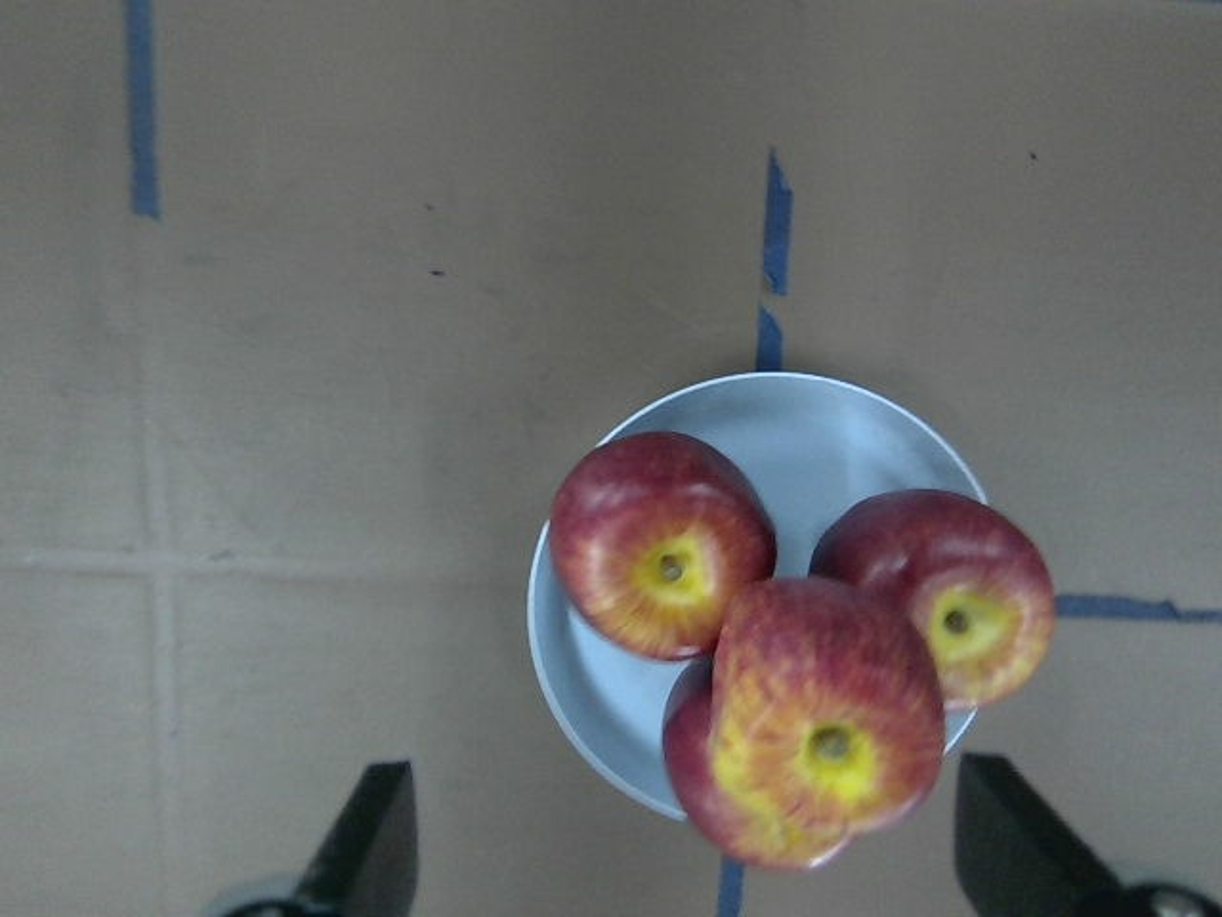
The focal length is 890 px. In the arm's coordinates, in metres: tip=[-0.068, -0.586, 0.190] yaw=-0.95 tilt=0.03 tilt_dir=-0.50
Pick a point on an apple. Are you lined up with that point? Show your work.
Apple: at (659, 526)
Where the gripper would land: (646, 608)
Gap right in the image ≈ 0.004 m
Gap up in the image ≈ 0.027 m
Image right, in the arm's axes = (cos(yaw), sin(yaw)) = (cos(-0.95), sin(-0.95)) = (0.582, -0.813)
Image up, in the arm's axes = (-sin(yaw), cos(yaw)) = (0.813, 0.582)
Move = gap right × image right + gap up × image up = 0.004 × (0.582, -0.813) + 0.027 × (0.813, 0.582) = (0.024, 0.012) m
New position = tip + move = (-0.068, -0.586) + (0.024, 0.012) = (-0.044, -0.574) m
Length of the move = √(0.024² + 0.012²) = 0.027 m
Lined up (within 0.02 m)? 0.027 ≥ 0.02, so no
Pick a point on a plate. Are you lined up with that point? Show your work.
Plate: at (821, 444)
Where the gripper would land: (646, 608)
Gap right in the image ≈ 0.072 m
Gap up in the image ≈ 0.046 m
Image right, in the arm's axes = (cos(yaw), sin(yaw)) = (cos(-0.95), sin(-0.95)) = (0.582, -0.813)
Image up, in the arm's axes = (-sin(yaw), cos(yaw)) = (0.813, 0.582)
Move = gap right × image right + gap up × image up = 0.072 × (0.582, -0.813) + 0.046 × (0.813, 0.582) = (0.079, -0.032) m
New position = tip + move = (-0.068, -0.586) + (0.079, -0.032) = (0.011, -0.618) m
Length of the move = √(0.079² + (-0.032)²) = 0.085 m
Lined up (within 0.02 m)? 0.085 ≥ 0.02, so no
